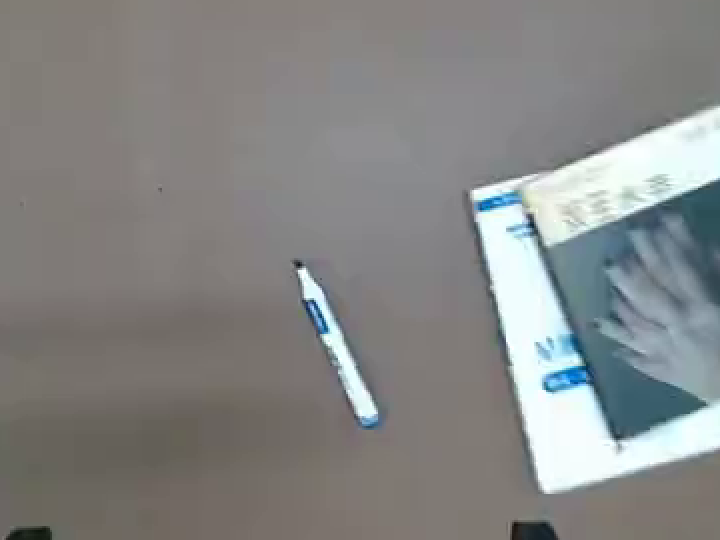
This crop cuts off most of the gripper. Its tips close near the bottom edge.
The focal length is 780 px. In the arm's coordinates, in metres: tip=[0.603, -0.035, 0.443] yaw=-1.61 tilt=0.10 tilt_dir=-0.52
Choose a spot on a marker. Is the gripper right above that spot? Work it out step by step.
Marker: at (315, 299)
Going straight down, the gripper lands at: (297, 315)
Gap right in the picture ≈ 0.014 m
Gap up in the picture ≈ 0.013 m
Picture right, in the arm's axes = (cos(yaw), sin(yaw)) = (cos(-1.61), sin(-1.61)) = (-0.039, -0.999)
Picture up, in the arm's axes = (-sin(yaw), cos(yaw)) = (0.999, -0.039)
Move = gap right · picture right + gap up · picture up = 0.014 · (-0.039, -0.999) + 0.013 · (0.999, -0.039) = (0.012, -0.014) m
Target = tip + move = (0.603, -0.035) + (0.012, -0.014) = (0.615, -0.049) m
Length of the move = √(0.012² + (-0.014)²) = 0.018 m
Lined up (within 0.02 m)? 0.018 < 0.02, so yes
